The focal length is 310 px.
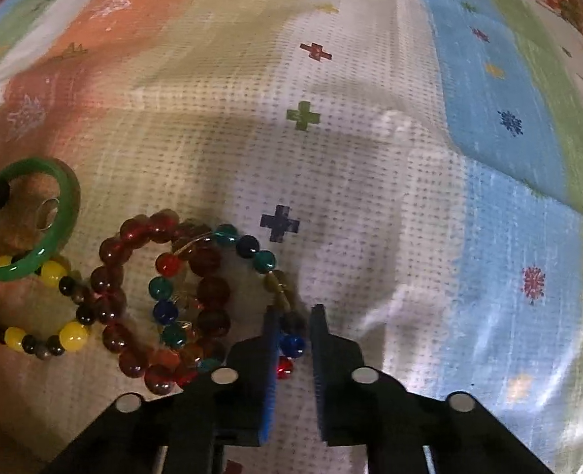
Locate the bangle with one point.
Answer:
(57, 226)

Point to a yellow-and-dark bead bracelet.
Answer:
(24, 311)

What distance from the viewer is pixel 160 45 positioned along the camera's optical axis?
16.5cm

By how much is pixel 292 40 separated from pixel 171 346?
182 millimetres

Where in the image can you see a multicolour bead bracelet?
(219, 286)

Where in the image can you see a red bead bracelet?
[123, 296]

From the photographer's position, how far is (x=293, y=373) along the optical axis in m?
0.12

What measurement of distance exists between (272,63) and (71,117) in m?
0.13

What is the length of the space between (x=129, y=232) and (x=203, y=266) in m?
0.04

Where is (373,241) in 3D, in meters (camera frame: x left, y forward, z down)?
(-0.035, 0.132, 0.002)

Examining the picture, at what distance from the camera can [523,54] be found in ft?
0.69

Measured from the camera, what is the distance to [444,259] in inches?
5.18

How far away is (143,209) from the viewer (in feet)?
0.44

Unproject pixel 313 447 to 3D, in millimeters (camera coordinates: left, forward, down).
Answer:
(-8, 105, 85)

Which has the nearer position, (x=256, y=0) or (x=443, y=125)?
(x=443, y=125)

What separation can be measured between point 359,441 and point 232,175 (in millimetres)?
117

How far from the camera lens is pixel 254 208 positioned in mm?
135

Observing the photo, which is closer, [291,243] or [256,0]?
[291,243]

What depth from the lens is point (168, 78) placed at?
0.15 meters

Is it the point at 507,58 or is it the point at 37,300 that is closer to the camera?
the point at 37,300

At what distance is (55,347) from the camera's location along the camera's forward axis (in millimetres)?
107
